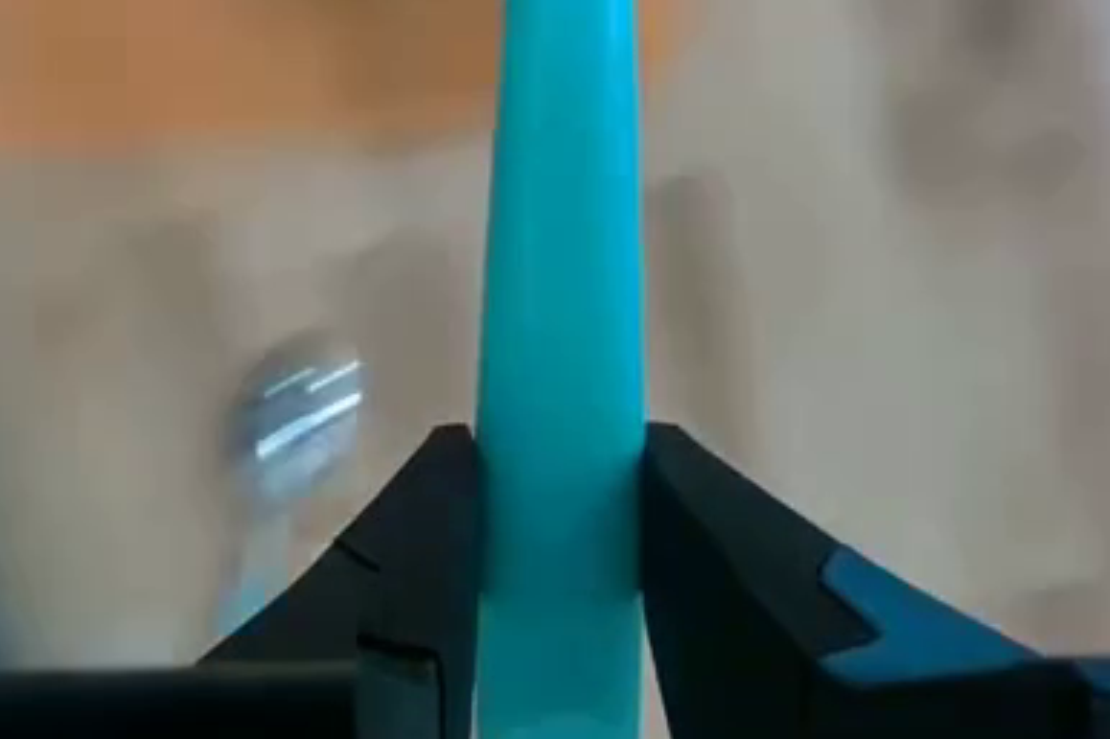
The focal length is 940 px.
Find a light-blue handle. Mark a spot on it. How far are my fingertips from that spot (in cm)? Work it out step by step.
Where the fingertips would meet: pixel (582, 479), depth ≈ 10.9 cm
Light-blue handle: pixel (562, 421), depth ≈ 9.7 cm
Forward = object depth - fingertip depth = 9.7 - 10.9 = -1.2 cm
Right of the fingertips ≈ -0.3 cm
Down from the fingertips ≈ -0.8 cm
Straight-line distance = sqrt(forward^2 + right^2 + down^2) = sqrt((-1.2)^2 + (-0.3)^2 + (-0.8)^2) = 1.5 cm
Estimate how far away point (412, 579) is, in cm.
7.0
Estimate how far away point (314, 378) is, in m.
0.264
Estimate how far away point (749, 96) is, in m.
0.244
